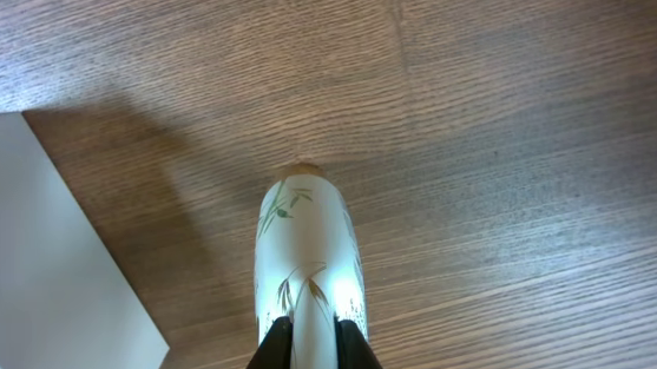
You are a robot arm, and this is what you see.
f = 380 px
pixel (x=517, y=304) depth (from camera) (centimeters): 27.9
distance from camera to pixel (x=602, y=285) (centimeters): 27.7
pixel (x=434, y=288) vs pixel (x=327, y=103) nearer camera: pixel (x=327, y=103)
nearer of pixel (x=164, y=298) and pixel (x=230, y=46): pixel (x=230, y=46)
